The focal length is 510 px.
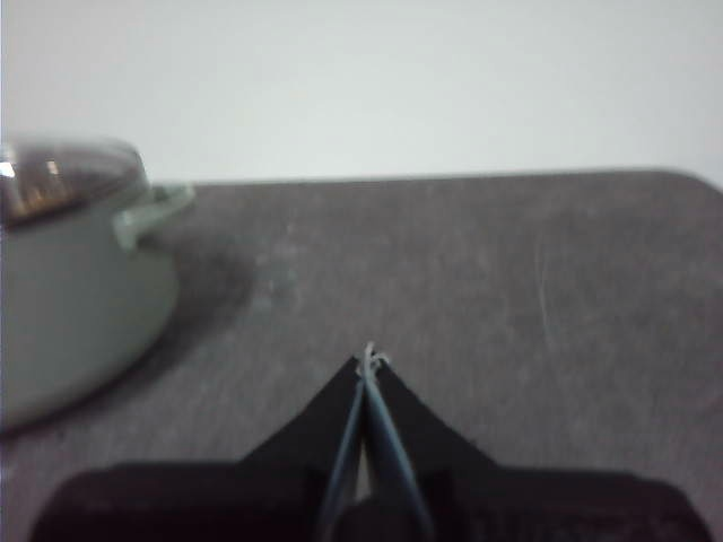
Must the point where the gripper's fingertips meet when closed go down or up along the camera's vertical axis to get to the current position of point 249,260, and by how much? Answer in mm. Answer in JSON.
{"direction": "up", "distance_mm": 35}

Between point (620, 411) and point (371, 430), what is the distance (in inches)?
10.32

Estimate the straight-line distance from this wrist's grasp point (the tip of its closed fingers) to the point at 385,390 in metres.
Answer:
0.03

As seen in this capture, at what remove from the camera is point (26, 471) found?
290 millimetres

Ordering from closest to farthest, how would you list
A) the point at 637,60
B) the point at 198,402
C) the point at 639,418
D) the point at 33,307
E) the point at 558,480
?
the point at 558,480 < the point at 33,307 < the point at 639,418 < the point at 198,402 < the point at 637,60

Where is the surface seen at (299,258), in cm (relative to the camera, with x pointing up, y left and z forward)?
(1.2, 7.4, 53.1)

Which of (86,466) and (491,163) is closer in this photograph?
(86,466)

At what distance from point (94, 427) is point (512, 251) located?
0.40 m

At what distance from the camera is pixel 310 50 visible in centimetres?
68.1

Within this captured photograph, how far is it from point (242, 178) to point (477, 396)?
0.56 metres

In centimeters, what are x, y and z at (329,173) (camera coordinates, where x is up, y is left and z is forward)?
(14.4, 6.2, 76.4)

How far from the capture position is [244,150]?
0.75 m

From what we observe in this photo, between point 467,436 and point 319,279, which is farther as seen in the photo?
point 319,279

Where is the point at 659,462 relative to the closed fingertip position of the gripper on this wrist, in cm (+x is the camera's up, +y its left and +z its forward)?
(-8.0, -15.8, 14.7)

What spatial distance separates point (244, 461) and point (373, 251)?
0.46m

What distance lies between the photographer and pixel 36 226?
0.27 metres

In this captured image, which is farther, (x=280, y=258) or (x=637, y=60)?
(x=637, y=60)

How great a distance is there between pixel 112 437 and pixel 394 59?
0.57 meters

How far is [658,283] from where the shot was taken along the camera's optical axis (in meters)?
0.45

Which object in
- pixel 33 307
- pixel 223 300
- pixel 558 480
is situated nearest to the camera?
pixel 558 480

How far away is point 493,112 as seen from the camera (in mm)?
716

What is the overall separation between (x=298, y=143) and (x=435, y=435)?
0.70 m

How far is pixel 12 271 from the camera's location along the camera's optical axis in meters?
0.27

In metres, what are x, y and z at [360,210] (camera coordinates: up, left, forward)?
(0.075, 0.012, 0.645)

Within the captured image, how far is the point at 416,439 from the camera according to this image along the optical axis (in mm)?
88

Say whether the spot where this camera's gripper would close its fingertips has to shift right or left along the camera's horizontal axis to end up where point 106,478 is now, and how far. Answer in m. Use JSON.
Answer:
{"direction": "left", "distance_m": 0.028}

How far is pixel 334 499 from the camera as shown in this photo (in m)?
0.09
